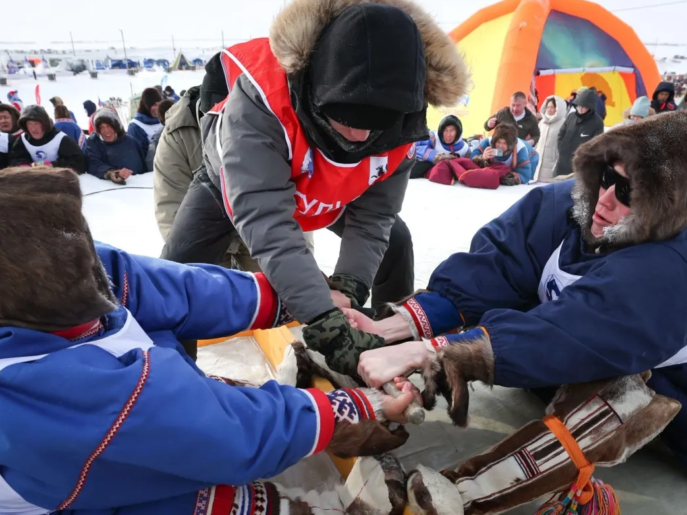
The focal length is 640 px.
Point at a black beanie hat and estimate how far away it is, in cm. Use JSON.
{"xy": [368, 67], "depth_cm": 116.4}
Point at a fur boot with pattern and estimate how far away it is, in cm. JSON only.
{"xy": [544, 454], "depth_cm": 115.6}
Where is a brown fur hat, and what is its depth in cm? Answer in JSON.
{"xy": [2, 253], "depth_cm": 82.7}
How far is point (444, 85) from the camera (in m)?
1.365
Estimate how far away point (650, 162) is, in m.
1.096
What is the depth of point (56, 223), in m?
0.869
